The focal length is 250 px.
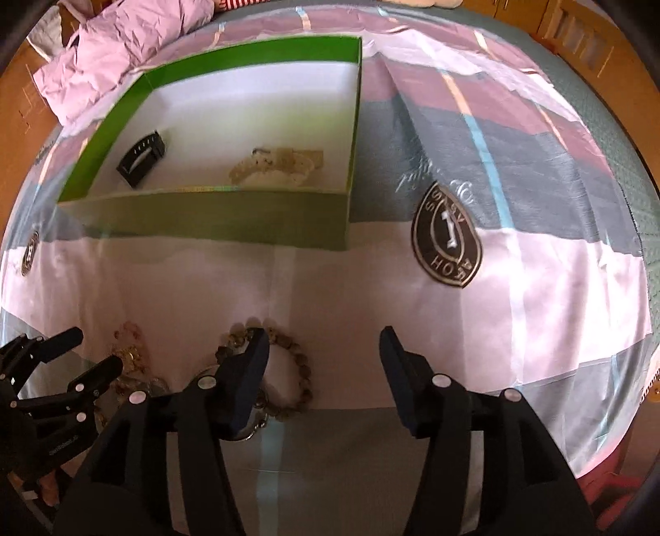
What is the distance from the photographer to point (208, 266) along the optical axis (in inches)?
6.96

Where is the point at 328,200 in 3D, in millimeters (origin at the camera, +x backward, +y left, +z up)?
(-115, -1, 32)

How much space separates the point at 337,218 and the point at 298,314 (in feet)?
0.23

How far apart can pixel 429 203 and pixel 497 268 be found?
76mm

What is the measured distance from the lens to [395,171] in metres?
0.20

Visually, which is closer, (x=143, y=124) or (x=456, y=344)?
(x=456, y=344)

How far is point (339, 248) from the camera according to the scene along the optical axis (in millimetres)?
171

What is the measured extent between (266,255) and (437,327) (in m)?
0.13

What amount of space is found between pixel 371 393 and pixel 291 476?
8.3 cm

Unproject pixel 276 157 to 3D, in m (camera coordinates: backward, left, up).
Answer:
(-0.180, 0.038, 0.086)

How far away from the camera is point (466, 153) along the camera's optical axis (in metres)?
0.20

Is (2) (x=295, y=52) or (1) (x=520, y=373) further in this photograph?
(2) (x=295, y=52)

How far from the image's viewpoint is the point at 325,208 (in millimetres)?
122

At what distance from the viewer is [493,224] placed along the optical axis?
17.8 cm

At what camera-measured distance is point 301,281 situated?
17.1cm

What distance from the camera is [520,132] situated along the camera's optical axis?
21.3 centimetres

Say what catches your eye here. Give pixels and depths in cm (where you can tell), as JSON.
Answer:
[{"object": "black watch band", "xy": [140, 158]}, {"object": "green box", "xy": [214, 226], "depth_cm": 15.8}, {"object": "dark bead bracelet", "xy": [297, 371]}, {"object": "cream bracelet", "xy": [280, 165]}]

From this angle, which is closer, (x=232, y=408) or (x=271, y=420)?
(x=232, y=408)
